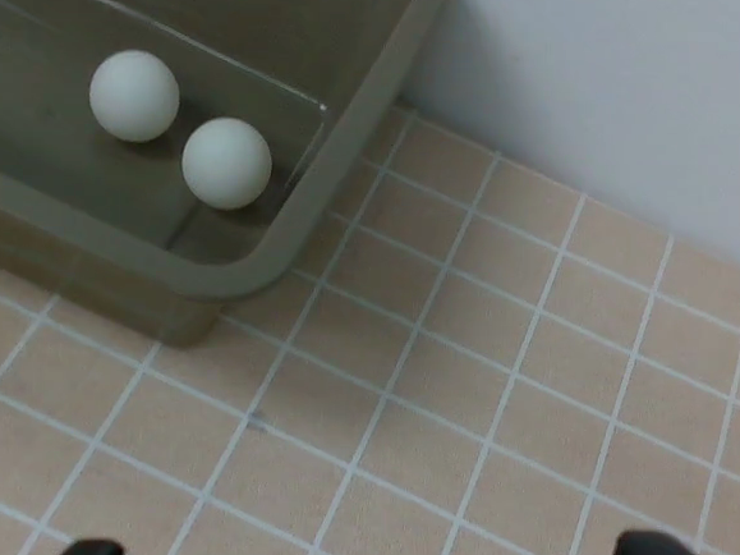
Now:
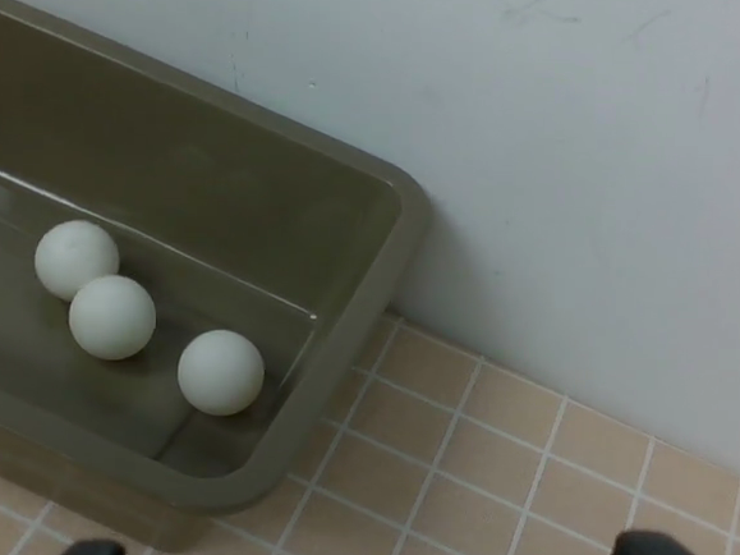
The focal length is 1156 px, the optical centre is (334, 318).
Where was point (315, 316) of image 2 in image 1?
[324, 107]
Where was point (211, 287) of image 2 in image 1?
[216, 74]
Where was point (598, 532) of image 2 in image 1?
[612, 331]
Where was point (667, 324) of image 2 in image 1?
[696, 116]
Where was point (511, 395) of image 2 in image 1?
[529, 192]
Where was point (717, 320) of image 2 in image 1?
out of view
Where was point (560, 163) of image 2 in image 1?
out of view
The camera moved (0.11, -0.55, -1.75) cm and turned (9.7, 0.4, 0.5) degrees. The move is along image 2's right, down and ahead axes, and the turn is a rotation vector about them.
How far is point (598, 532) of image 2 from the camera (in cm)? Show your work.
In image 1: (612, 331)
Lens distortion: small
Without the rotation = (612, 331) rotated by (-9.7, -0.4, -0.5) degrees = (609, 526)
Disparity in x = 609 - 598 = 11 px
Pixels from centre = 609 - 334 = 275 px
Depth = (focal length * move right - pixels from centre * move ahead) / disparity = (1156 * 0.11 - 275 * (-1.75)) / 11 = (127.16 - (-481.25)) / 11 = 608.41 / 11 = 55.3 cm
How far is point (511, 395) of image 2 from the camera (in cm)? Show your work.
In image 1: (529, 192)
Lens distortion: small
Without the rotation = (529, 192) rotated by (-9.7, -0.4, -0.5) degrees = (520, 387)
Disparity in x = 520 - 511 = 9 px, too small to triangulate
Depth: about 60.5 cm
